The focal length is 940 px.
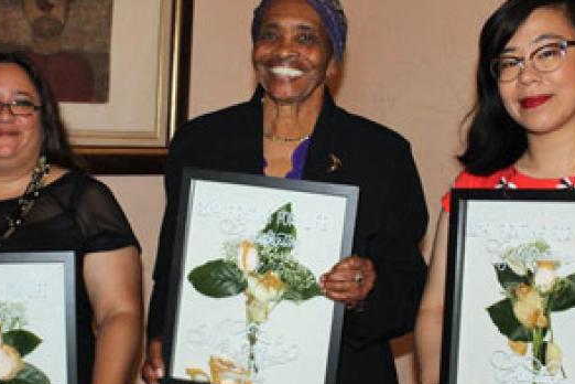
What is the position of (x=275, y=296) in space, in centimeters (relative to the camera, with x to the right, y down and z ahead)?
(-2, 21, 189)

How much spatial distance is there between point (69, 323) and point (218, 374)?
32 cm

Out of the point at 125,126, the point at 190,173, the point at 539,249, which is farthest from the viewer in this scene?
the point at 125,126

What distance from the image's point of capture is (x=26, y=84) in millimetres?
2086

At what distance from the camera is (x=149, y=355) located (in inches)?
78.2

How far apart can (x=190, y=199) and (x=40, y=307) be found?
1.21ft

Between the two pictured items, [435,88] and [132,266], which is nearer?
[132,266]

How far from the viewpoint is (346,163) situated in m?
2.07

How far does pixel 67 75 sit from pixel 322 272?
63.2 inches

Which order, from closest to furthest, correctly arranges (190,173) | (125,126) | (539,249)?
1. (539,249)
2. (190,173)
3. (125,126)

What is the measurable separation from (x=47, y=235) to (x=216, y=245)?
15.2 inches

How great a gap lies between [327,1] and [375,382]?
2.77 ft

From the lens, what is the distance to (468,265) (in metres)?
1.70

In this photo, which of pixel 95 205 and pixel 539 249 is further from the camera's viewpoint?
pixel 95 205

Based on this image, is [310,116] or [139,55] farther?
[139,55]

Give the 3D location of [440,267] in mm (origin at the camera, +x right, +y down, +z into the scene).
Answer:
(295, 146, 1824)

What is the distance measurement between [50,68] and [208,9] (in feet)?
2.27

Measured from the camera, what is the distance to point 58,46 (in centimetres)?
311

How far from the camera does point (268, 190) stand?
188cm

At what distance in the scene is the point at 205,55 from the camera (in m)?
3.54

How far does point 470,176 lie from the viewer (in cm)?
186

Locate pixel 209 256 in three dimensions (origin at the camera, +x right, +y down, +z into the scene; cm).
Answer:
(-16, 13, 190)

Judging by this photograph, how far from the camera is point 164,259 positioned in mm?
2104
